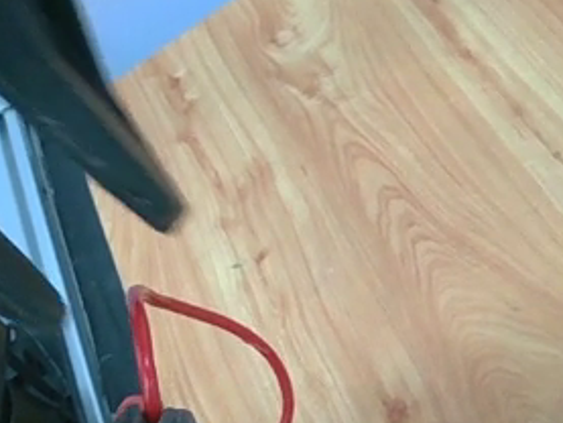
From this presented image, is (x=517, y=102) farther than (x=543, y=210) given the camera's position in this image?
Yes

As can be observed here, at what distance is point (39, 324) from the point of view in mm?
156

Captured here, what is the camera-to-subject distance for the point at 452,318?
447 millimetres

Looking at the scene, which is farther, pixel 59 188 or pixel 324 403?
pixel 59 188

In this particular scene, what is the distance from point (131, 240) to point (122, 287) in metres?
0.031

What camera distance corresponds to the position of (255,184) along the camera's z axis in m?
0.548

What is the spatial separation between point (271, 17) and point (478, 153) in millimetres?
200

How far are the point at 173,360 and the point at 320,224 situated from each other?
0.116 metres

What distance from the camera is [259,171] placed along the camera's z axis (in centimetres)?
55.3

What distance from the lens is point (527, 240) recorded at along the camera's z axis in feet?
1.489

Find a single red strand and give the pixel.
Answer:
(285, 393)

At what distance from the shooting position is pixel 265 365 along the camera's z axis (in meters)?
0.473

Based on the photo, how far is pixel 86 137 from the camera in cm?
13.9

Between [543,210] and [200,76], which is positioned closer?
[543,210]

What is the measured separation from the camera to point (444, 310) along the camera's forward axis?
1.481 feet

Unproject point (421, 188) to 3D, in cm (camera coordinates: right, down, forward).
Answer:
(7.6, -1.2, 49.7)

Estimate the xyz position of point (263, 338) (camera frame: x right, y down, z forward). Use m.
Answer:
(-0.011, 0.072, 0.491)

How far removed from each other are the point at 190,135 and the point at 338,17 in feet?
0.405
